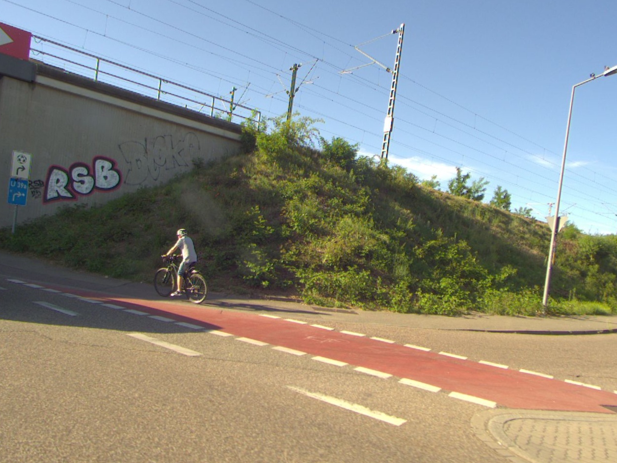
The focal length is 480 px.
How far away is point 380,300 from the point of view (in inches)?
575

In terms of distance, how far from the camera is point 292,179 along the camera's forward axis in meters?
20.7

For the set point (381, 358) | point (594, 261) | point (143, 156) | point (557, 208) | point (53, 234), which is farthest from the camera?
point (594, 261)

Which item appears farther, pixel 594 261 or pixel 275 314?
pixel 594 261

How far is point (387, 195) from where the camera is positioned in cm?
2501

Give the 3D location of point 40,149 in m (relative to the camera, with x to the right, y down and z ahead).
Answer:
(-10.28, -3.00, 18.84)

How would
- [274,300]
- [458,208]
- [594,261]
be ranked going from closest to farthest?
[274,300] → [458,208] → [594,261]

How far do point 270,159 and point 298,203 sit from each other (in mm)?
3918

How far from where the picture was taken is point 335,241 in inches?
648

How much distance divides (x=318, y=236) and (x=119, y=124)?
10007 millimetres

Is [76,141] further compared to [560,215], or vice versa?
[76,141]

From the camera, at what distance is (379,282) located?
15.2 metres

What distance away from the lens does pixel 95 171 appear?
20109 mm

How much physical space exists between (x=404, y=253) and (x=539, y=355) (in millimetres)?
8002

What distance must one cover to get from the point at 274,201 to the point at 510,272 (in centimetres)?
1187

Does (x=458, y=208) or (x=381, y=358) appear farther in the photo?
(x=458, y=208)

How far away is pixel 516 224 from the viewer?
1386 inches

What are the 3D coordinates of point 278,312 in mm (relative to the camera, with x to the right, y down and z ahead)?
(-723, 1874, 11537)

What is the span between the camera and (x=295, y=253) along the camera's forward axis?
53.1 feet

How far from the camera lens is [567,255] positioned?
33.3 m

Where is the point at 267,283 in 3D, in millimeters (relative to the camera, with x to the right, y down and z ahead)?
(-1178, 1422, 13768)

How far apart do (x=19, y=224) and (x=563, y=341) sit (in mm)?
18454

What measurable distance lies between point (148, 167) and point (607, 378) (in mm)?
18647
